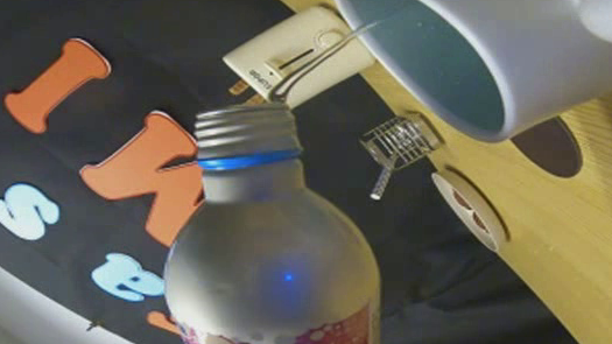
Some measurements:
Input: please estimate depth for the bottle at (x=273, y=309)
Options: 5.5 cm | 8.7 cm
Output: 8.7 cm
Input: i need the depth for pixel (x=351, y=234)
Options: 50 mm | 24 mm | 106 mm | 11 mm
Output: 106 mm
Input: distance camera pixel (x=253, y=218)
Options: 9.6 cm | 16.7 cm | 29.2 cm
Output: 9.6 cm
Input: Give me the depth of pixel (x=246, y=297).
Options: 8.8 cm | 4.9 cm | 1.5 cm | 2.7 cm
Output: 8.8 cm
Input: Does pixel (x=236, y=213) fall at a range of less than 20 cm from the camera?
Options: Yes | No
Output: Yes
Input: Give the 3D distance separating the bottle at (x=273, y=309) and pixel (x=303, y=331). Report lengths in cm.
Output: 1.1 cm
